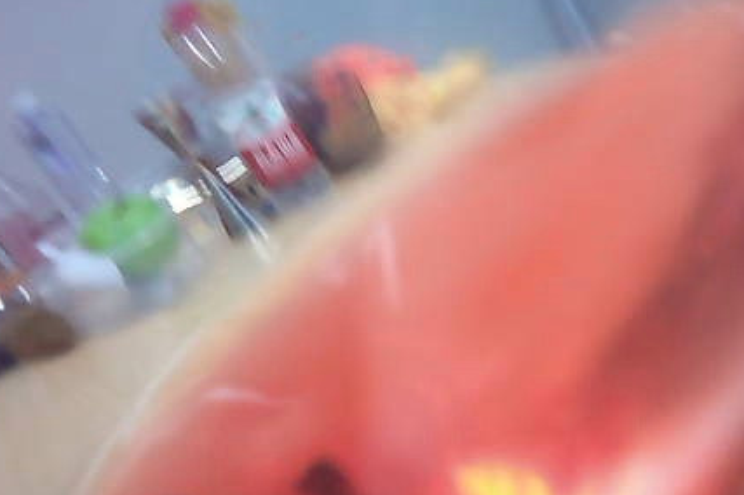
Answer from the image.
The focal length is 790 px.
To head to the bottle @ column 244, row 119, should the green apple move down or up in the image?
up
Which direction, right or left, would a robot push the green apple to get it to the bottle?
right
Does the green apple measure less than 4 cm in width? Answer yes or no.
No
